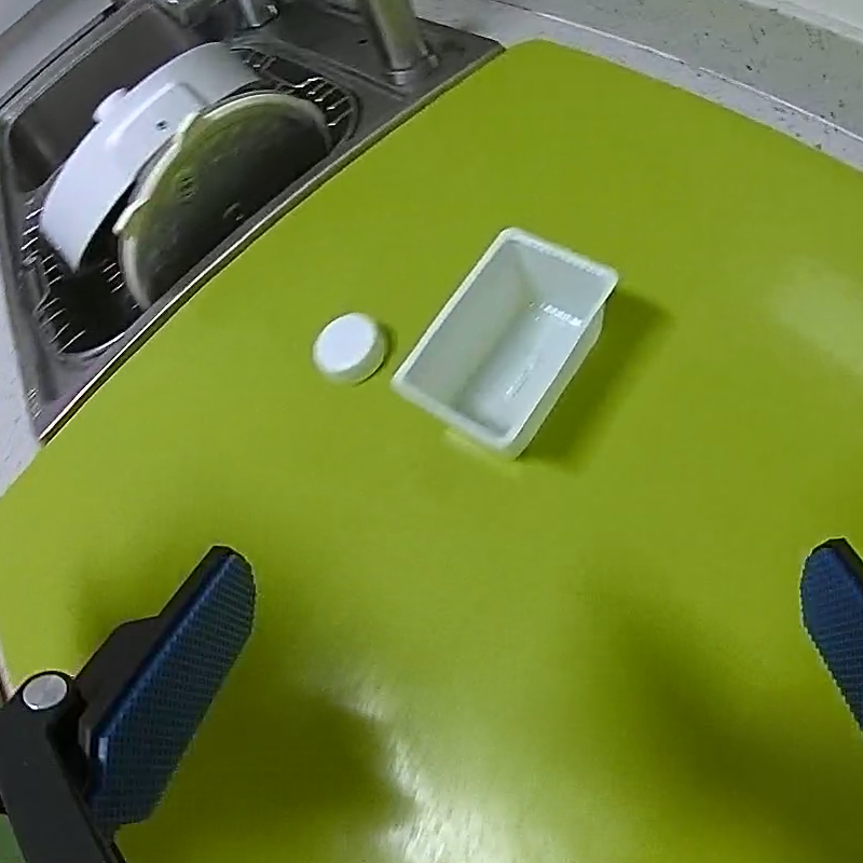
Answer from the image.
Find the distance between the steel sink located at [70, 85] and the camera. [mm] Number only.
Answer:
745
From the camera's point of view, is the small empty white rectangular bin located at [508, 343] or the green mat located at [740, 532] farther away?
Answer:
small empty white rectangular bin
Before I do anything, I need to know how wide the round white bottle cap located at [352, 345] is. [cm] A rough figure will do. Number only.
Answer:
3
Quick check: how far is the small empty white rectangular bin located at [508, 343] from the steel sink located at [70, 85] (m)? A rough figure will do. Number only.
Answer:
0.90
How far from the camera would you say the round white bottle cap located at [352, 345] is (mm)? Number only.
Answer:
292
